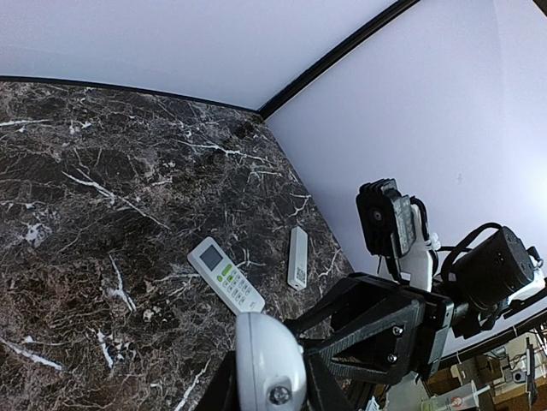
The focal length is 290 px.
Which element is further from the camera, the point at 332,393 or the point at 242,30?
the point at 242,30

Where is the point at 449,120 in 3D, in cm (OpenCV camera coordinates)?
(50.4, -23.6, 67.2)

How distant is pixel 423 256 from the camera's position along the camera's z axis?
194mm

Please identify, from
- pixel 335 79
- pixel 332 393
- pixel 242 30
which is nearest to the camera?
pixel 332 393

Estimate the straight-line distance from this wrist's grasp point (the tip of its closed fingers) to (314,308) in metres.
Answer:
0.109

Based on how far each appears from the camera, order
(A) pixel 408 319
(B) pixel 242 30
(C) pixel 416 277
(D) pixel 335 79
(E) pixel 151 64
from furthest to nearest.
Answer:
(D) pixel 335 79 > (B) pixel 242 30 > (E) pixel 151 64 > (C) pixel 416 277 > (A) pixel 408 319

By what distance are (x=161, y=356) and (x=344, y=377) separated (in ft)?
0.734

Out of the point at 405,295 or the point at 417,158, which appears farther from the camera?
the point at 417,158

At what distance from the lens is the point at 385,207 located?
186 millimetres

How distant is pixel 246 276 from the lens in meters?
0.470

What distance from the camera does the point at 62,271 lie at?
0.255 m

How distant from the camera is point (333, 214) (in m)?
0.889

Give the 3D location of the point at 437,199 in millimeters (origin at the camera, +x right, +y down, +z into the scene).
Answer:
(476, -21, 723)

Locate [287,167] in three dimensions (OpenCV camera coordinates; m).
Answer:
(0.060, -0.110, 0.820)

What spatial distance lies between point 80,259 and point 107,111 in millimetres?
254

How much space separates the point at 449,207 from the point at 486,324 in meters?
0.558

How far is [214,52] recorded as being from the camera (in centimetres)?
55.9

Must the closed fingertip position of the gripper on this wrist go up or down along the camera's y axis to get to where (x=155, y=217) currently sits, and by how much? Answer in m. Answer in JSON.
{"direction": "up", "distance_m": 0.039}

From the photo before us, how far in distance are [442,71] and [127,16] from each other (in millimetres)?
775

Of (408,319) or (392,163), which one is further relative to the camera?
(392,163)

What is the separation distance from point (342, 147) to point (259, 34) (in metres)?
0.417

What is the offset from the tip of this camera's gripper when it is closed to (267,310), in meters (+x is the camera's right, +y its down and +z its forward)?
(0.000, 0.116, 0.370)

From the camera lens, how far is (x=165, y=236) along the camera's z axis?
15.28 inches

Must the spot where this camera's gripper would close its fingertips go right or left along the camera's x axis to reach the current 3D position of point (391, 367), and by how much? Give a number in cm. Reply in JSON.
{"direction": "right", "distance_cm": 8.2}

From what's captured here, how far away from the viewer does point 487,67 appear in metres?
0.585

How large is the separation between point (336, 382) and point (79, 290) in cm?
29.2

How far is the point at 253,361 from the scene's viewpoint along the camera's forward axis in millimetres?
68
